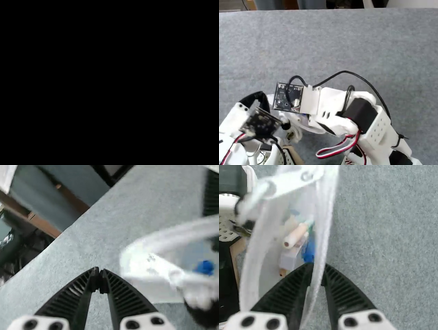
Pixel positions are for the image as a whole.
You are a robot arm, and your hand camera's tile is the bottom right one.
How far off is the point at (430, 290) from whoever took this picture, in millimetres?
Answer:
Around 367 mm.
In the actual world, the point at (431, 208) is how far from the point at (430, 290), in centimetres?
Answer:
Roughly 19.3 cm.
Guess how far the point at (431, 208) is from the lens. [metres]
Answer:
It's 0.370 m away.
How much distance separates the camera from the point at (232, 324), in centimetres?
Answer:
It's 6.8 cm away.
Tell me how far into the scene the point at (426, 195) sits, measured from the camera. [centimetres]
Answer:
Close to 36.6 cm.
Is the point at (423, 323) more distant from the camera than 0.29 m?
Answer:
yes
